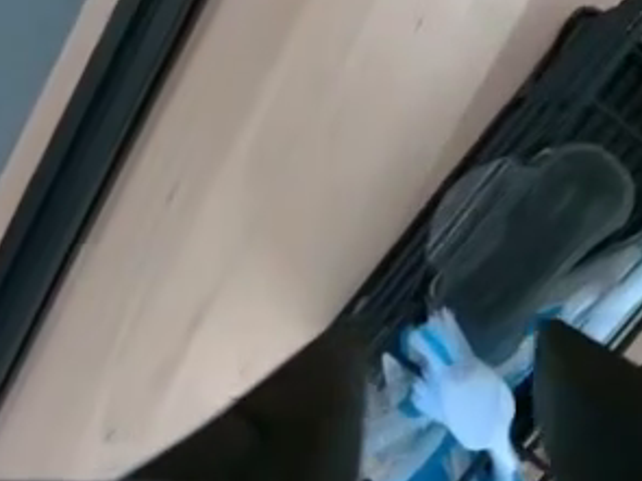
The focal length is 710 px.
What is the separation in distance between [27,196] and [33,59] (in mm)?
969

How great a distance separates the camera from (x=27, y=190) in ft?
0.86

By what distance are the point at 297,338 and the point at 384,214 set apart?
57 millimetres

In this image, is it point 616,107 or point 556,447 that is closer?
point 556,447

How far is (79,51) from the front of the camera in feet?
0.84

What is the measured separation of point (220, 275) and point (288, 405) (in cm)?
19.5

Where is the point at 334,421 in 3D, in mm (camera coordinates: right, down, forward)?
(2, 19, 74)

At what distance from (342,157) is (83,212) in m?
0.10

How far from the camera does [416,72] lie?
247mm

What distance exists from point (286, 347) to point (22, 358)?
0.332 ft

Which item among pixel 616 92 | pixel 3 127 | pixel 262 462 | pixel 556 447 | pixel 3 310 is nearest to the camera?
pixel 262 462

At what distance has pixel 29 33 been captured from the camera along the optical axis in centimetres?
112.2

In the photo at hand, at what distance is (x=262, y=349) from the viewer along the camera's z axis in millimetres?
270

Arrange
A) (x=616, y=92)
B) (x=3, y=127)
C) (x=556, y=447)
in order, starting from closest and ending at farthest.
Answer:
1. (x=556, y=447)
2. (x=616, y=92)
3. (x=3, y=127)

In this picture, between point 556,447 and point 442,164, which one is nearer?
point 556,447

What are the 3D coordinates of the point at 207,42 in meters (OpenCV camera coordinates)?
(-0.040, -0.071, 0.253)

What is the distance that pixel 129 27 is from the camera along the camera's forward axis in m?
0.25

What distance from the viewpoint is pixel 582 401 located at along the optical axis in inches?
3.24

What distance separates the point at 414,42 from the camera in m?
0.24

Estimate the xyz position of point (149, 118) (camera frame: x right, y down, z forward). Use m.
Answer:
(-0.062, -0.044, 0.260)

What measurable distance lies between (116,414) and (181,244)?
0.237 feet

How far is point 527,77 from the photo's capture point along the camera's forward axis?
0.24m

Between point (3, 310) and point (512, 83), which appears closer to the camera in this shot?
point (512, 83)
